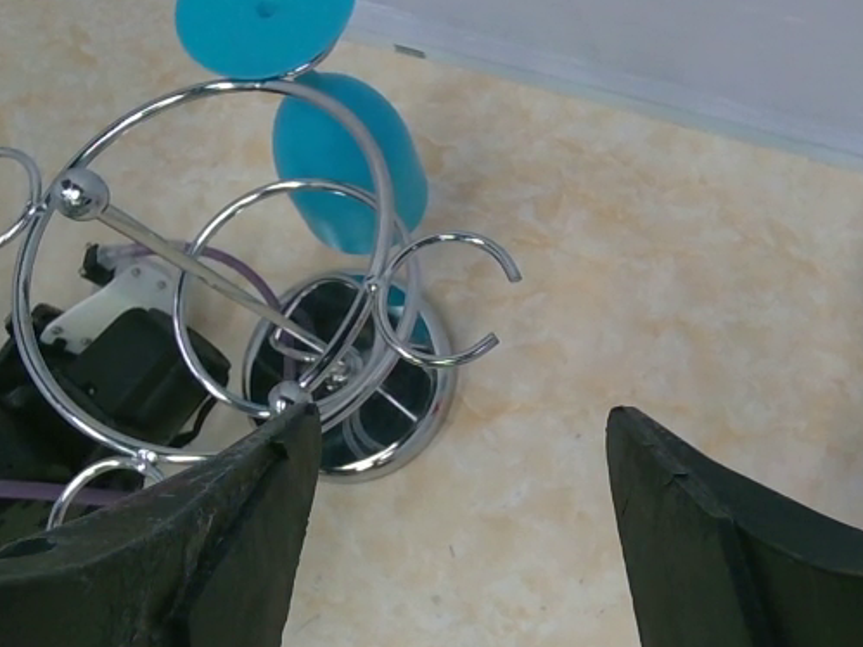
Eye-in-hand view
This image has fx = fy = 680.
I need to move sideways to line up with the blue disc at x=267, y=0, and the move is 8cm left.
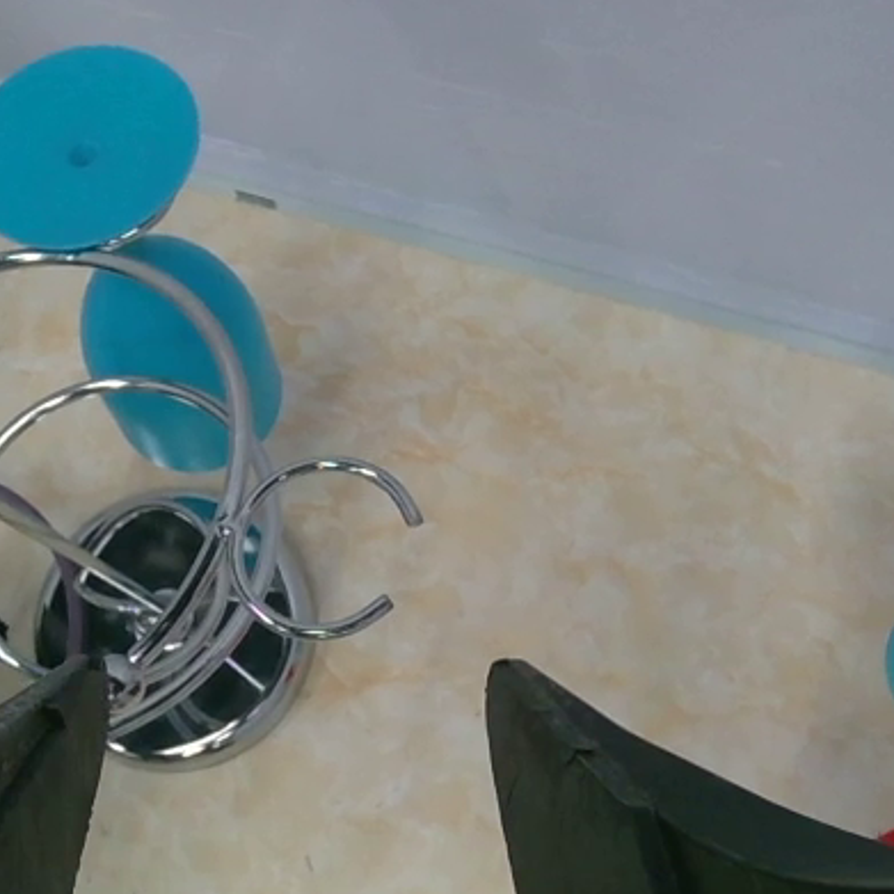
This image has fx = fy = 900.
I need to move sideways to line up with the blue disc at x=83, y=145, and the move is 7cm left.
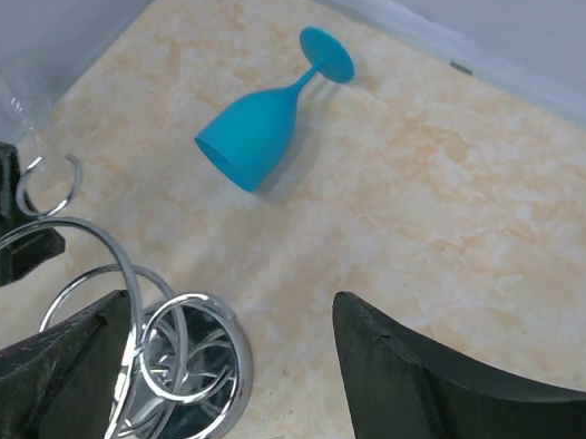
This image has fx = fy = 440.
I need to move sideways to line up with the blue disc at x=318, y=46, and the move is 8cm right.
